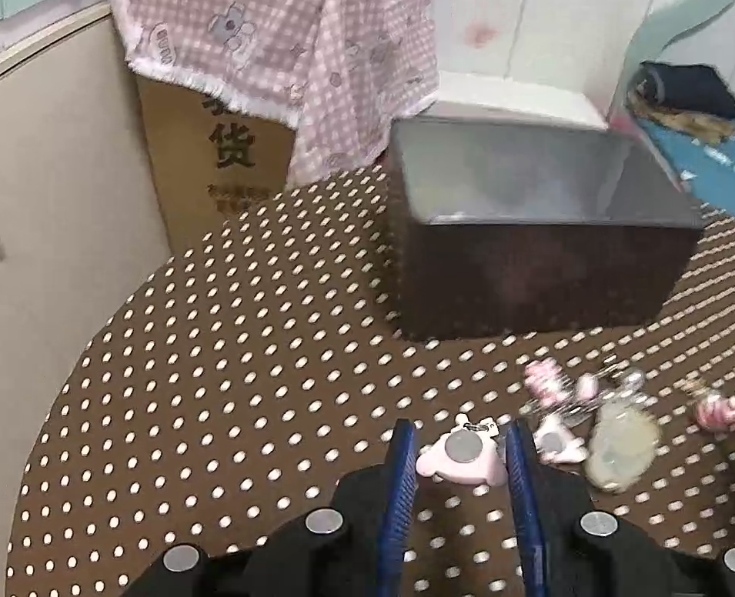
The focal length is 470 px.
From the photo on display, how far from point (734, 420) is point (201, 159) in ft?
3.333

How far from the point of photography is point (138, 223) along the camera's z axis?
100.6cm

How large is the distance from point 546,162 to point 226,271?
0.571ft

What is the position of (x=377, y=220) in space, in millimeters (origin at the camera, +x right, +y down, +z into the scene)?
(5, -47, 285)

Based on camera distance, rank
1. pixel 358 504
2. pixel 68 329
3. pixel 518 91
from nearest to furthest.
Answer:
pixel 358 504, pixel 68 329, pixel 518 91

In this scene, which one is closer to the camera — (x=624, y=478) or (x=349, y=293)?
(x=624, y=478)

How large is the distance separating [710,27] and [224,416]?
5.719 ft

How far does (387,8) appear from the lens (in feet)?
3.108

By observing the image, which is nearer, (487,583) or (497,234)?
(487,583)

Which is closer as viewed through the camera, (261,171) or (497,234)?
(497,234)

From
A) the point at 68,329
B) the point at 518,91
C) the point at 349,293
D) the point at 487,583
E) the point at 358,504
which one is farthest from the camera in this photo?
the point at 518,91

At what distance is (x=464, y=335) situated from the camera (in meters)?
0.217

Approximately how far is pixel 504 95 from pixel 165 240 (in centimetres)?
102.7

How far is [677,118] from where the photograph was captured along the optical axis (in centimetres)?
109.5

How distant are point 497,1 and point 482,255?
143.1cm

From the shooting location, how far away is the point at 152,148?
952mm

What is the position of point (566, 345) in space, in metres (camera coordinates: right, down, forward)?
(0.096, 0.023, 0.216)

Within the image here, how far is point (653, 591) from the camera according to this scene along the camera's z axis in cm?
5.3

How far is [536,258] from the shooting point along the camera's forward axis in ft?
0.608

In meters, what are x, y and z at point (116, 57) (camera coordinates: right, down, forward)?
(-0.520, -0.464, 0.759)

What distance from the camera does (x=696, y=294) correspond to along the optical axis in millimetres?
242

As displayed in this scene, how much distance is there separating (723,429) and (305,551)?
0.207 m

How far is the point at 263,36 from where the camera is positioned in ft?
2.271
